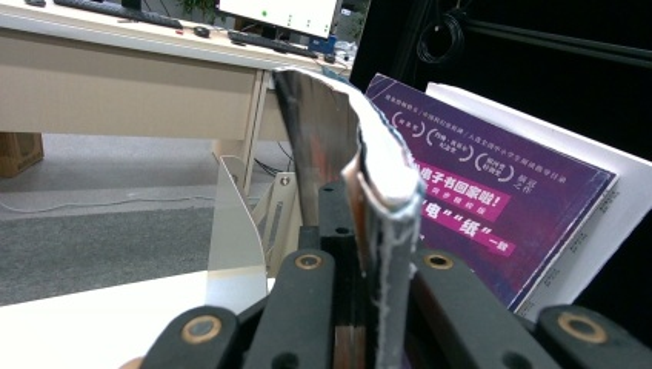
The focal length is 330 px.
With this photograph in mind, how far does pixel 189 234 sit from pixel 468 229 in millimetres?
1360

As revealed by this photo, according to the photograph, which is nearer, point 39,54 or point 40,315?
point 40,315

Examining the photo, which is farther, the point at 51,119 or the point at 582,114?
the point at 51,119

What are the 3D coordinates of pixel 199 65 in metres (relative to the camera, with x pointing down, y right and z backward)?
(-0.471, -0.497, -1.317)

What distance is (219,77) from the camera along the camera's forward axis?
1.384m

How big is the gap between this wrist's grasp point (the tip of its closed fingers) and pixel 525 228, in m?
0.184

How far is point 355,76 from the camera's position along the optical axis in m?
1.366

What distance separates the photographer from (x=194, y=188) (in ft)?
5.663

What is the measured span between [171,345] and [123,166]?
1.958 meters

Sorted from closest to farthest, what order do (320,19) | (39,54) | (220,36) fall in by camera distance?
(39,54) < (220,36) < (320,19)

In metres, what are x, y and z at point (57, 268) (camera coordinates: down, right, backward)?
(0.281, -0.887, -1.098)

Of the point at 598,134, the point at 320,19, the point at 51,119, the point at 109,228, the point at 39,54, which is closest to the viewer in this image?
the point at 598,134

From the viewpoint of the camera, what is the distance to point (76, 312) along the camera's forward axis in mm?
307

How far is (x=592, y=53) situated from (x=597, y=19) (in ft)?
0.291

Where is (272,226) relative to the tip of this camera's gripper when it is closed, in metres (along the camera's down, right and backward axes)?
(0.036, -0.062, -0.220)

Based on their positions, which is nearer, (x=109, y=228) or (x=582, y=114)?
(x=582, y=114)

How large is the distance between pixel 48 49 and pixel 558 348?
144.9 centimetres

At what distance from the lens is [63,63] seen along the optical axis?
43.48 inches

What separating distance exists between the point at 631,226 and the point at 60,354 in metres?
0.438

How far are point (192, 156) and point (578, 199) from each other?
204.5 cm

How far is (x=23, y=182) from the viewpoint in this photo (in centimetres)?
140.9

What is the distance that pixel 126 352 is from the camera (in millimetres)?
285

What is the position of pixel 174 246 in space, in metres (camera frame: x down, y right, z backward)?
(0.254, -0.604, -1.338)

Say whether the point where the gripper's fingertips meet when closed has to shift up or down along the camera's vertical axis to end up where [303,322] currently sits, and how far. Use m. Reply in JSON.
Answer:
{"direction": "down", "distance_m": 0.017}

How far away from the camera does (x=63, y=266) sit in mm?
1109

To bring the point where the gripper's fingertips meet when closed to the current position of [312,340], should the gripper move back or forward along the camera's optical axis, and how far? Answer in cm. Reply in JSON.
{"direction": "back", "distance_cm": 6.0}

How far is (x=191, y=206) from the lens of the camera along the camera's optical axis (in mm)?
1585
